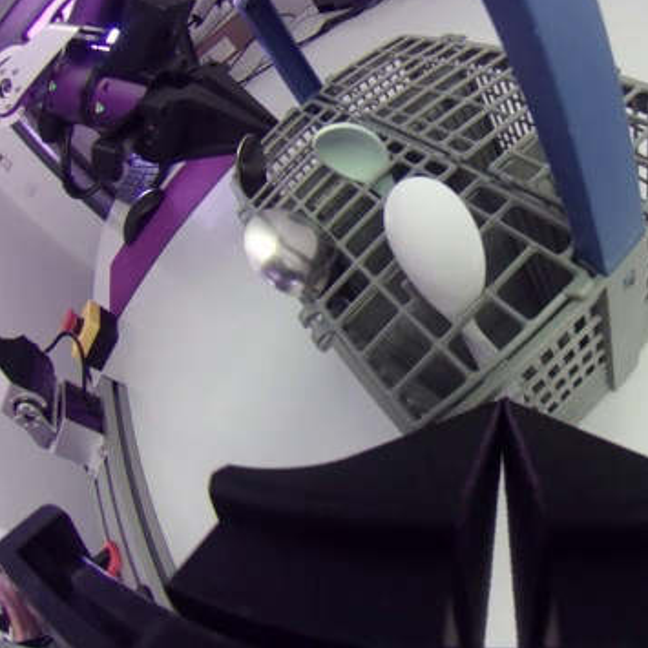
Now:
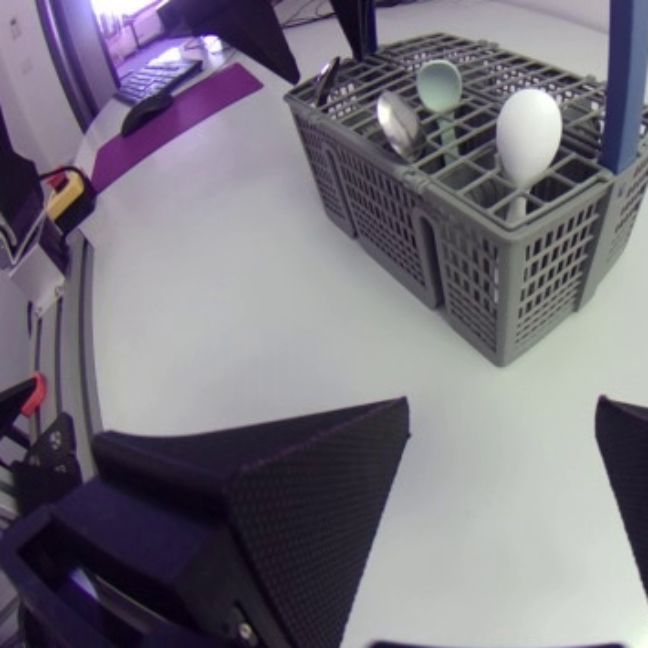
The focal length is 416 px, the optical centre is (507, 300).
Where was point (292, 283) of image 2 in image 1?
[305, 413]
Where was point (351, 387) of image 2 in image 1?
hidden
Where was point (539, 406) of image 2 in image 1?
hidden
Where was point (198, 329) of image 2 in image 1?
hidden
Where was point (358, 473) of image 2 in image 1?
on the gripper
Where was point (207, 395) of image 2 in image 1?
hidden
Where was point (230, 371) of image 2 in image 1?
hidden
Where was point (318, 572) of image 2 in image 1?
on the gripper
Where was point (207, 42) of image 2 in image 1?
hidden
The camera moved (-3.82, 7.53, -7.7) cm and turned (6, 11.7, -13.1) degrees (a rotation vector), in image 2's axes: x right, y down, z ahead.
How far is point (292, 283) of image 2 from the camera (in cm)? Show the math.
Match in image 1: (305, 413)
Lens distortion: too large to triangulate
Depth: about 28.8 cm
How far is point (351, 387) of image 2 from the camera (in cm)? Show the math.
Match in image 1: hidden, so can't triangulate
Depth: about 24.2 cm
